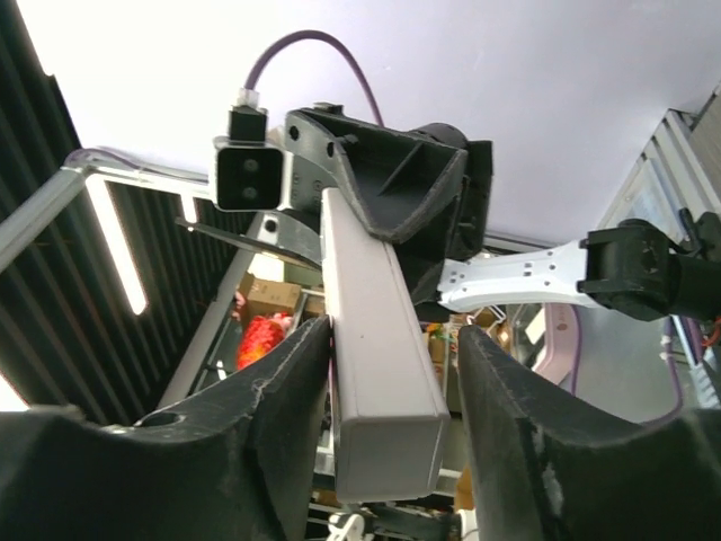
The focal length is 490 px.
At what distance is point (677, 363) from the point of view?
20.69 inches

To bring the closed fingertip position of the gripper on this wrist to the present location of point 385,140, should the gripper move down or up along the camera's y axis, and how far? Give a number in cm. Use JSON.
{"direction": "up", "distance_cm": 8.4}

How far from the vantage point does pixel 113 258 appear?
3130mm

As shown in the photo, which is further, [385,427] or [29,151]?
[29,151]

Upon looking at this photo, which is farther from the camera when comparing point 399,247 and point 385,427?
point 399,247

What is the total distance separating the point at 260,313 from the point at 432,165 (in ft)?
13.856

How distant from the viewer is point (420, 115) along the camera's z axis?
0.736 m

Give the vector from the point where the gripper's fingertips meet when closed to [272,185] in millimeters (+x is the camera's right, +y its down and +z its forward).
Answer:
(-66, -72, 168)

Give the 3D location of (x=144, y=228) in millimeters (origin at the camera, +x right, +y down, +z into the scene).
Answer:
(-1461, -289, 3449)

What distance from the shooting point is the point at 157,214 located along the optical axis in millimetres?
3569

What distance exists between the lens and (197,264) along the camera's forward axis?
13.772ft

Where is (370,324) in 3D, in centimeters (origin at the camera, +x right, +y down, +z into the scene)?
(0.3, 1.5, 14.1)

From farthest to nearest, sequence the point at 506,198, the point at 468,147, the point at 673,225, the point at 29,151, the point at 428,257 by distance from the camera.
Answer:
the point at 29,151 > the point at 506,198 > the point at 673,225 > the point at 468,147 > the point at 428,257

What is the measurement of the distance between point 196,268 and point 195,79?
361.2 cm

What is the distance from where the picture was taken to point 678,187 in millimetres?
596

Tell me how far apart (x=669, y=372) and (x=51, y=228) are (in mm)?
2889

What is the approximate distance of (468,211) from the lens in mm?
388

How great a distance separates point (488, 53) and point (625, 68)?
7.32 inches

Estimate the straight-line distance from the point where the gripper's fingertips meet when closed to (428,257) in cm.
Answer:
11.6

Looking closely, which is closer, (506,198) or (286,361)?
(286,361)

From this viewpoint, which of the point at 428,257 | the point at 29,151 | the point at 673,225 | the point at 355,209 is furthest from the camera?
the point at 29,151

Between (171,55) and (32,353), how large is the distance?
247.7cm

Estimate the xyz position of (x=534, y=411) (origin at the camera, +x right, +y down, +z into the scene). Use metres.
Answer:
(0.028, 0.023, 0.075)

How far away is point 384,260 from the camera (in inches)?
6.86

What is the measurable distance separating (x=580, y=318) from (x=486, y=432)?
32.18 inches

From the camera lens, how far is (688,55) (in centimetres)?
59.5

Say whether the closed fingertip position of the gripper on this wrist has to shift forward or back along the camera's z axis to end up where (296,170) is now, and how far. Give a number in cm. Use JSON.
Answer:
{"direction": "forward", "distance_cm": 14.1}
